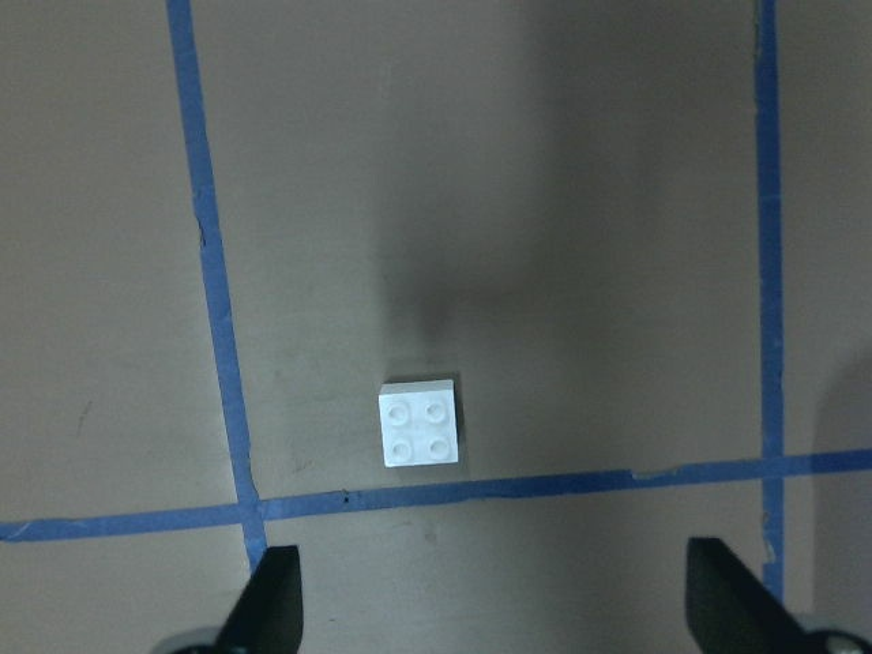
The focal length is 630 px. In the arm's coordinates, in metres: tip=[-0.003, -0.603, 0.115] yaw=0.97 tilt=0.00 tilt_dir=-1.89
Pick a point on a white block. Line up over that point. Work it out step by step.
White block: at (418, 418)
Where the gripper would land: (470, 424)
Error right in the image ≈ -0.021 m
Error up in the image ≈ 0.008 m
Image right, in the arm's axes = (cos(yaw), sin(yaw)) = (cos(0.97), sin(0.97)) = (0.565, 0.825)
Image up, in the arm's axes = (-sin(yaw), cos(yaw)) = (-0.825, 0.565)
Move = error right × image right + error up × image up = -0.021 × (0.565, 0.825) + 0.008 × (-0.825, 0.565) = (-0.018, -0.013) m
Goal = tip + move = (-0.003, -0.603) + (-0.018, -0.013) = (-0.021, -0.616) m
Length of the move = √((-0.018)² + (-0.013)²) = 0.022 m
Lined up before moving (within 0.02 m)? 0.022 ≥ 0.02, so no
